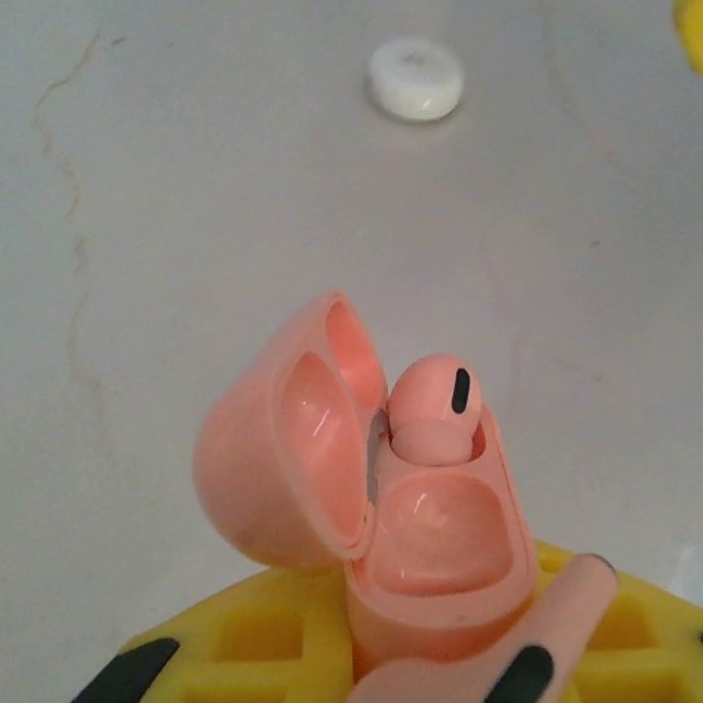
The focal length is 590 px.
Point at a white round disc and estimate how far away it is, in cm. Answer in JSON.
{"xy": [415, 78], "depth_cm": 28.7}
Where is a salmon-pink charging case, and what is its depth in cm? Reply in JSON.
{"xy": [437, 556], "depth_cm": 7.2}
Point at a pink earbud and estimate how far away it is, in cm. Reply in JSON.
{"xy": [434, 407], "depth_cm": 8.8}
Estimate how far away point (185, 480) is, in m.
0.192
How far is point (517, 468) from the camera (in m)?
0.216
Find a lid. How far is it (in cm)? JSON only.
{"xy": [283, 445], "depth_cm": 6.0}
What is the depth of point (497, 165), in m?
0.294
